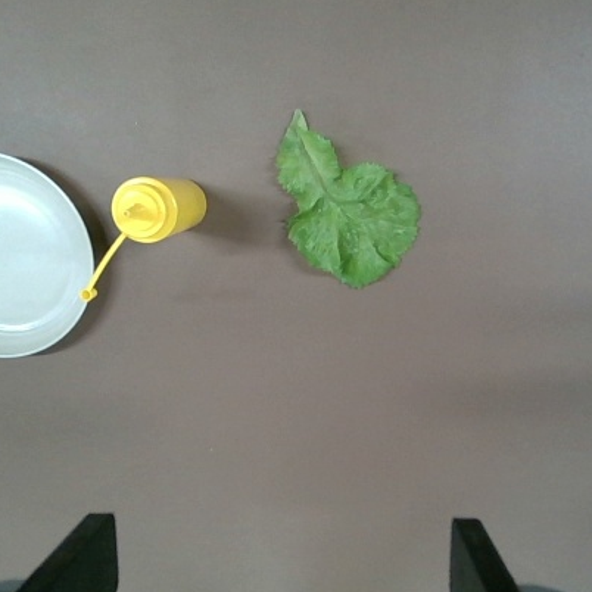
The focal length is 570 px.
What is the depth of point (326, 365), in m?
0.588
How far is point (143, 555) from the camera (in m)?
0.645
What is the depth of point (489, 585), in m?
0.115
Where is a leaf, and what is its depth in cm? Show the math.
Position in the image: (354, 224)
Edge pixels: (278, 169), (404, 254)
Span in pixels = √((404 - 278)² + (254 - 169)²) = 152 px
Real span ≈ 14.4 cm
Distance from the camera = focal length · real span / span in pixels = 570 · 14.4 / 152 = 54.0 cm
